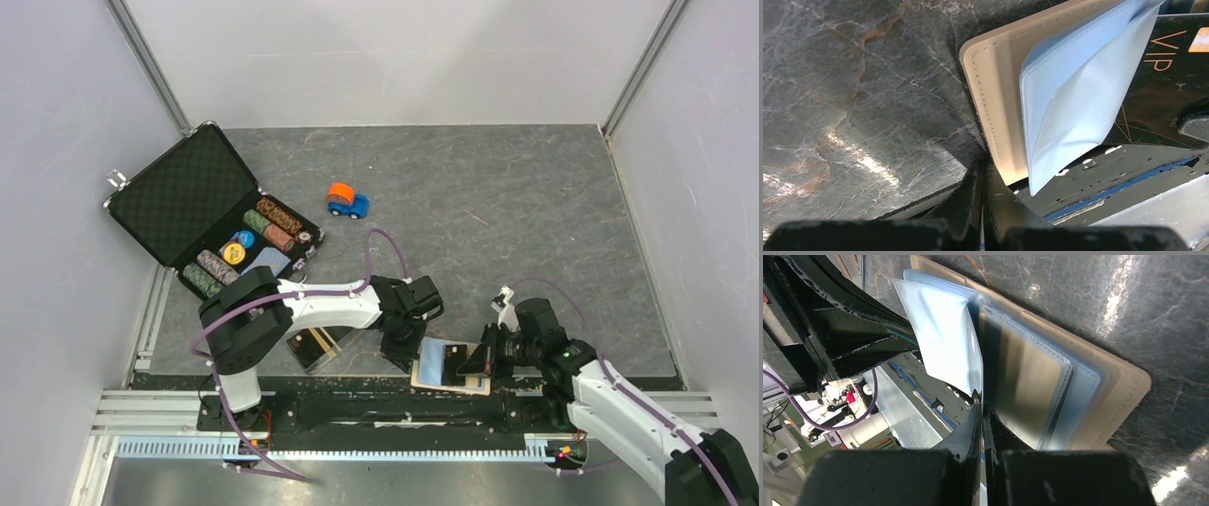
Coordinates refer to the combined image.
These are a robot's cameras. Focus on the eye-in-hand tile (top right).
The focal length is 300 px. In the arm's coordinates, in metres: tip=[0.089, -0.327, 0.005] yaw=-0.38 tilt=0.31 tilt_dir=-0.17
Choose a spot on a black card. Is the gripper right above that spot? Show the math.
Black card: pixel (1183, 69)
Spot straight below the gripper: (982, 166)
Gap right in the image ≈ 0.080 m
Gap up in the image ≈ 0.054 m
Image right, in the arm's axes = (cos(yaw), sin(yaw)) = (cos(-0.38), sin(-0.38)) = (0.929, -0.371)
Image up, in the arm's axes = (-sin(yaw), cos(yaw)) = (0.371, 0.929)
Move = gap right * image right + gap up * image up = 0.080 * (0.929, -0.371) + 0.054 * (0.371, 0.929) = (0.094, 0.020) m
Goal = tip + move = (0.089, -0.327) + (0.094, 0.020) = (0.183, -0.307) m
Length of the move = sqrt(0.094^2 + 0.020^2) = 0.096 m
Lined up (within 0.02 m)? 0.096 >= 0.02, so no
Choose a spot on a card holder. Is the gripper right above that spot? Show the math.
Card holder: pixel (993, 89)
Spot straight below the gripper: (982, 166)
Gap right in the image ≈ 0.003 m
Gap up in the image ≈ 0.054 m
Image right, in the arm's axes = (cos(yaw), sin(yaw)) = (cos(-0.38), sin(-0.38)) = (0.929, -0.371)
Image up, in the arm's axes = (-sin(yaw), cos(yaw)) = (0.371, 0.929)
Move = gap right * image right + gap up * image up = 0.003 * (0.929, -0.371) + 0.054 * (0.371, 0.929) = (0.023, 0.049) m
Goal = tip + move = (0.089, -0.327) + (0.023, 0.049) = (0.112, -0.278) m
Length of the move = sqrt(0.023^2 + 0.049^2) = 0.054 m
Lined up (within 0.02 m)? 0.054 >= 0.02, so no
